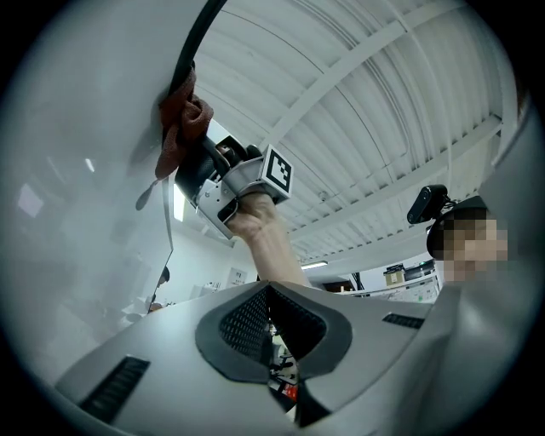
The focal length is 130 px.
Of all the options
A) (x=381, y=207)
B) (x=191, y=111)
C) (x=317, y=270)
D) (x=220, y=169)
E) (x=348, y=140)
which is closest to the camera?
(x=191, y=111)

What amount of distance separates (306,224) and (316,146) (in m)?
1.519

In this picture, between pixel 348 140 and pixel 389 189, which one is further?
pixel 389 189

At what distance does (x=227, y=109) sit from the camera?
1029mm

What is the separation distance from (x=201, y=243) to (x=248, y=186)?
11.455 feet

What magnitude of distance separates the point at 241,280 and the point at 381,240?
144.58 inches

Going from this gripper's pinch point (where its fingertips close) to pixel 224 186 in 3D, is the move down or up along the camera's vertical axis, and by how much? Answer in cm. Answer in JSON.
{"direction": "up", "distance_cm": 9.3}

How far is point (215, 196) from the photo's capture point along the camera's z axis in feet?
0.521

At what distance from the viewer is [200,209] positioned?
0.150 meters

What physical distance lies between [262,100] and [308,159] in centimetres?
78.2

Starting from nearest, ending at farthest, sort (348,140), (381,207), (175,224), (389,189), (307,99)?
(307,99)
(348,140)
(389,189)
(381,207)
(175,224)

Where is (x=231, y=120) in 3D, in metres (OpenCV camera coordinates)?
(-0.406, -0.999, 1.122)

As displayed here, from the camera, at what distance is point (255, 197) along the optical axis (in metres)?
0.181

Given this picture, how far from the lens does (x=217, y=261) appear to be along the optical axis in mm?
3152

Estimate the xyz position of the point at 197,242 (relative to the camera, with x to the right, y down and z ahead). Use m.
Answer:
(-1.868, 0.663, 3.034)

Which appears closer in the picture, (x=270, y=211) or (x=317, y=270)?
(x=270, y=211)

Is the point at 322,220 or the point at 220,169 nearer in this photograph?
the point at 220,169

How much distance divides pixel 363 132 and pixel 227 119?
54.67 inches

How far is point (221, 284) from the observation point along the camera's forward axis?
278.4cm

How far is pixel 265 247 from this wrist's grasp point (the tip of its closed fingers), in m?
0.073

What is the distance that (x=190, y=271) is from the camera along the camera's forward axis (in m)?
2.637

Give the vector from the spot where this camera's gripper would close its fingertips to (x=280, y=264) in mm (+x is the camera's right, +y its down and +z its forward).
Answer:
(6, 14, 65)

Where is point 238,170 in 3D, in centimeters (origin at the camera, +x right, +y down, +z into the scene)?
(-4.2, -6.1, 16.3)

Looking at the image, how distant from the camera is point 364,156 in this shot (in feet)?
3.875

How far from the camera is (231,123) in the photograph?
115.3 centimetres

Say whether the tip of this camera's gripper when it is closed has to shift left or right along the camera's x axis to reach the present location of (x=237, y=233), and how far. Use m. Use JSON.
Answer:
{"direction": "left", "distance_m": 0.056}

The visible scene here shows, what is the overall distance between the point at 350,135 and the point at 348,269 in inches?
143.04
